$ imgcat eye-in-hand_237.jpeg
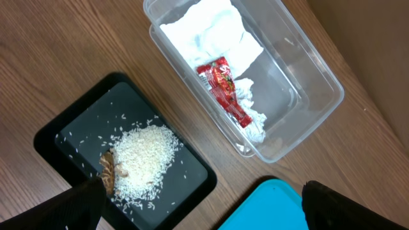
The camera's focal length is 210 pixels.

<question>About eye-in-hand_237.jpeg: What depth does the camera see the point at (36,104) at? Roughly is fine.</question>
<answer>It's roughly 36 centimeters from the lens.</answer>
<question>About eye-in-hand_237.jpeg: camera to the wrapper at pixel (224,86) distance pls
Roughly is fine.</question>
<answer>It's roughly 37 centimeters from the lens.</answer>
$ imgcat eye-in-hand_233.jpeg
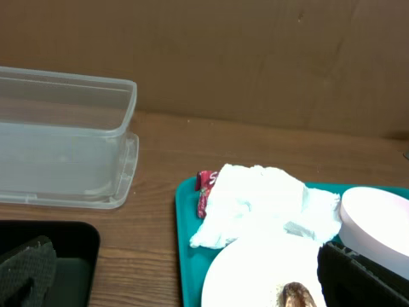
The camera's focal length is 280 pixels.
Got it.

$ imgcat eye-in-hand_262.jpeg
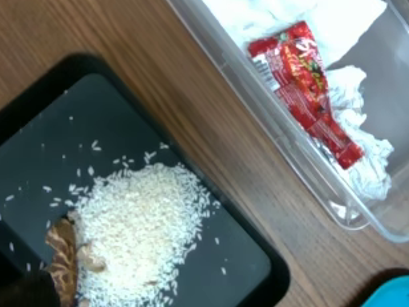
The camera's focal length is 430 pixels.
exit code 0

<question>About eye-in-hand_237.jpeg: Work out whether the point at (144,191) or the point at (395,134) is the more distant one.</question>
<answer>The point at (395,134), I'd say.</answer>
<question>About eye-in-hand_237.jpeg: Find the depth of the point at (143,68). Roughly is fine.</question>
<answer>The point at (143,68) sits about 39 centimeters away.</answer>
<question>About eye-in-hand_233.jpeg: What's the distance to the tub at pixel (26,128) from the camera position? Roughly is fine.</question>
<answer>I'd estimate 26 centimeters.</answer>
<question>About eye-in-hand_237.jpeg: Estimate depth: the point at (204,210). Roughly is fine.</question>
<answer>That's 41 centimeters.</answer>
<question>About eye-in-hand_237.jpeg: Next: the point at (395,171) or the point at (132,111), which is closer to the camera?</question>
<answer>It's the point at (132,111).</answer>
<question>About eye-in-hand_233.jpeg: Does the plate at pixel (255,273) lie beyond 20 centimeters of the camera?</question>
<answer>Yes</answer>
